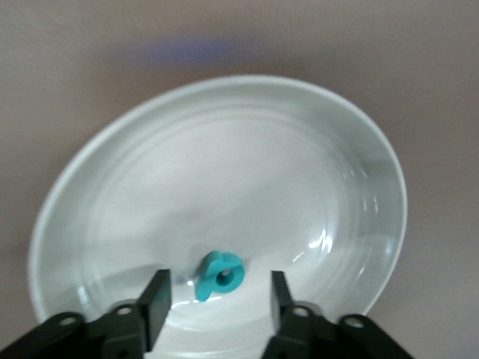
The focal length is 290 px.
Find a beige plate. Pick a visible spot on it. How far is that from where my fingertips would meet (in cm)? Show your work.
Where the fingertips would meet: at (222, 286), depth ~ 16.4 cm
Beige plate: at (224, 164), depth ~ 14.9 cm
Ahead = object depth - fingertip depth = 14.9 - 16.4 = -1.5 cm
Right of the fingertips ~ 0.2 cm
Down from the fingertips ~ -6.8 cm
Total distance = sqrt(ahead**2 + right**2 + down**2) = sqrt((-1.5)**2 + 0.2**2 + (-6.8)**2) = 7.0 cm
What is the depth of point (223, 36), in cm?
13.1
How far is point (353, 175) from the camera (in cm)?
16.5
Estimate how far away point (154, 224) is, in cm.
15.0
